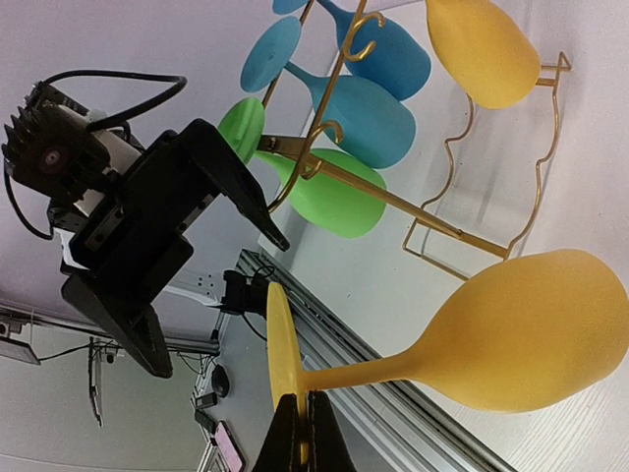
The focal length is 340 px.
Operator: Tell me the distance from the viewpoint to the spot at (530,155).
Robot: 37.7 centimetres
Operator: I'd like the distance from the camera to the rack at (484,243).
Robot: 37.6 centimetres
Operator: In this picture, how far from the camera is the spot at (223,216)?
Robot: 86.3 centimetres
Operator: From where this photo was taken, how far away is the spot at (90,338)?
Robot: 85.1 centimetres
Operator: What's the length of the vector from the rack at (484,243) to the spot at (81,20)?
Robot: 88.7 centimetres
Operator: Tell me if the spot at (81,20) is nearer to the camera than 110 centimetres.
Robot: Yes
